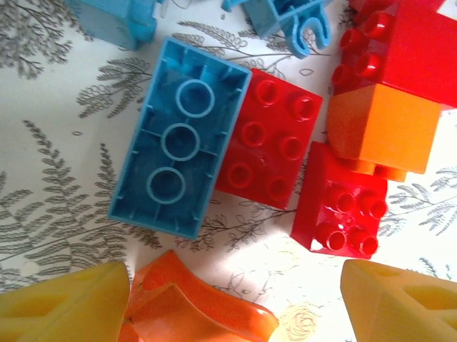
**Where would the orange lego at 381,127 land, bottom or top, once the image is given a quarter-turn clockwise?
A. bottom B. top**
A. bottom

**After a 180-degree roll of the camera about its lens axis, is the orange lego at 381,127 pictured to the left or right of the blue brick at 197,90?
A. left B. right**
A. left

